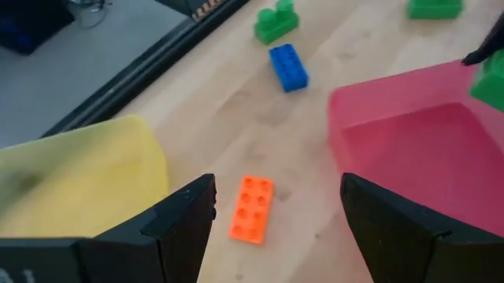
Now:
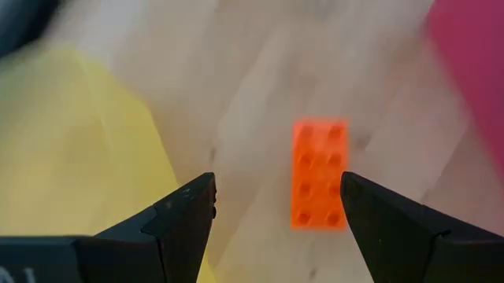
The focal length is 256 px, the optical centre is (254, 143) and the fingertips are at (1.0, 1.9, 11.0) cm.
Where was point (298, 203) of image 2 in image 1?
[235, 220]
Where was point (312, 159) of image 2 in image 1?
[248, 196]
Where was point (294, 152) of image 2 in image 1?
[239, 191]
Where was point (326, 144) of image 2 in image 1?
[257, 189]
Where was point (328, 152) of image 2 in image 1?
[258, 194]
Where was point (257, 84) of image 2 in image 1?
[230, 154]
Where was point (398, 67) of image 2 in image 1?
[308, 158]
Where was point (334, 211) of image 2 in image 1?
[255, 227]
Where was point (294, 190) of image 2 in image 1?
[234, 211]
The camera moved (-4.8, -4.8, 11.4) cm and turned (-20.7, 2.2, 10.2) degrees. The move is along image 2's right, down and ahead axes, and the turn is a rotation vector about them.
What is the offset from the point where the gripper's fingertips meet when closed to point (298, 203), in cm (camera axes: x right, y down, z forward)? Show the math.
In image 1: (235, 220)
Lens distortion: small
With the camera's turn undone = (235, 220) rotated by (20.7, -2.2, -10.2) degrees = (231, 129)
Shift in y = 129 − 203 = -74 px
Pixels from centre = 129 − 143 = -14 px
Depth = (focal length × move down − pixels from centre × move ahead) ÷ shift = (256 × (-4.8) − (-14) × 11.4) ÷ (-74) = (-1228.8 − (-159.6)) ÷ (-74) = -1069.2 ÷ (-74) = 14.4 cm
Right of the camera = (x − centre x) × depth ÷ focal length = (298 − 254) × 14.4 ÷ 256 = 2.5 cm
Down from the camera = (y − centre y) × depth ÷ focal length = (203 − 143) × 14.4 ÷ 256 = 3.4 cm
From the fingertips = (right, down, depth) − fingertips = (2.5, 3.4, 14.4) − (1.0, 1.9, 11.0) = (1.5, 1.5, 3.4) cm
Between the fingers? no
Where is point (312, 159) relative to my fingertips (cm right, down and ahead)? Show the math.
In image 1: (248, 196)
Lens distortion: small
With the camera's turn undone = (248, 196) rotated by (20.7, -2.2, -10.2) degrees = (239, 104)
Shift in x = 239 − 312 = -73 px
Pixels from centre = 239 − 254 = -15 px
Depth = (focal length × move right − pixels from centre × move ahead) ÷ shift = (256 × (-4.8) − (-15) × 11.4) ÷ (-73) = (-1228.8 − (-171)) ÷ (-73) = -1057.8 ÷ (-73) = 14.5 cm
Right of the camera = (x − centre x) × depth ÷ focal length = (312 − 254) × 14.5 ÷ 256 = 3.3 cm
Down from the camera = (y − centre y) × depth ÷ focal length = (159 − 143) × 14.5 ÷ 256 = 0.9 cm
From the fingertips = (right, down, depth) − fingertips = (3.3, 0.9, 14.5) − (1.0, 1.9, 11.0) = (2.3, -1.0, 3.5) cm
Between the fingers? no
